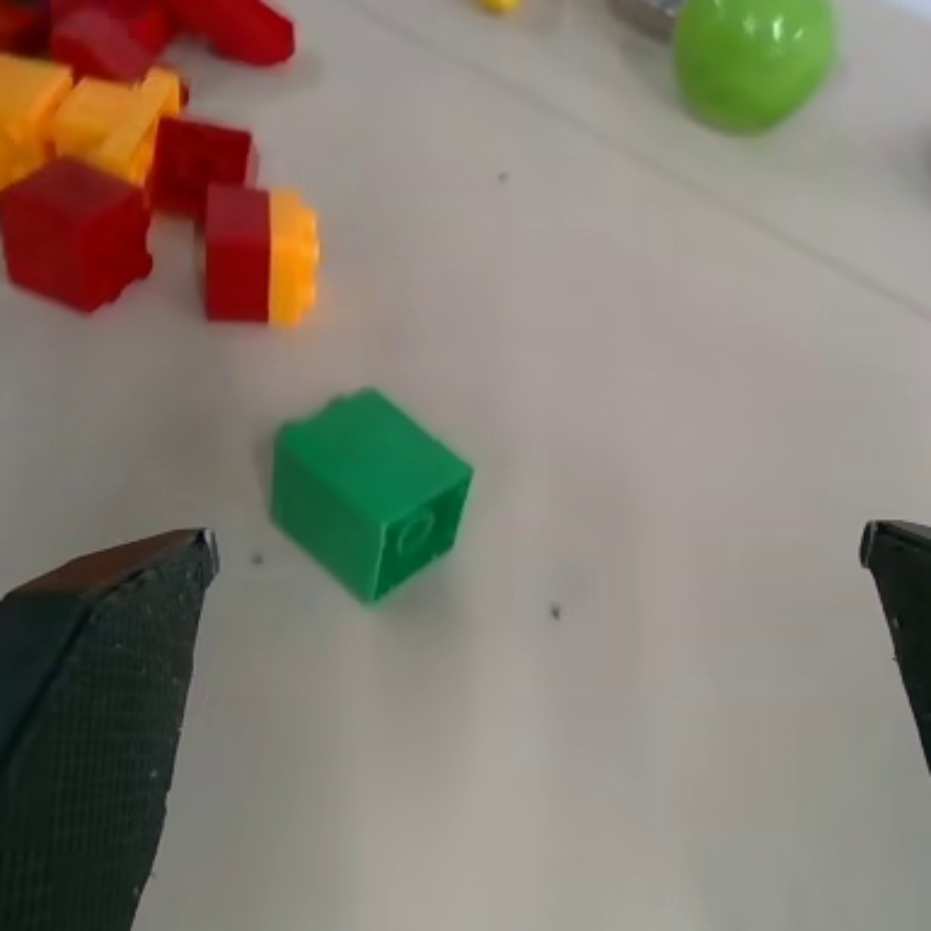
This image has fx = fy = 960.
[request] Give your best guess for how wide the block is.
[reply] Something like 2.0 inches.
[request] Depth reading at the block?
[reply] Somewhere near 8.8 inches.
